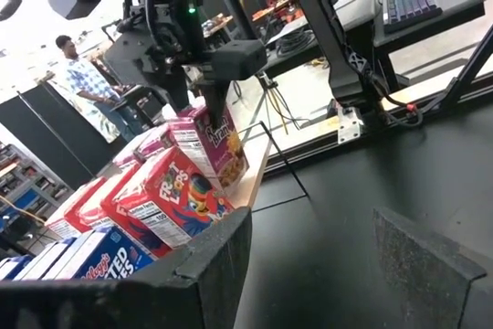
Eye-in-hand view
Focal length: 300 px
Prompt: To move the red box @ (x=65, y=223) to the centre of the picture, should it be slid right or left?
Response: right

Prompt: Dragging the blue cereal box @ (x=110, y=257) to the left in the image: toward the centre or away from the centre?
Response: away from the centre

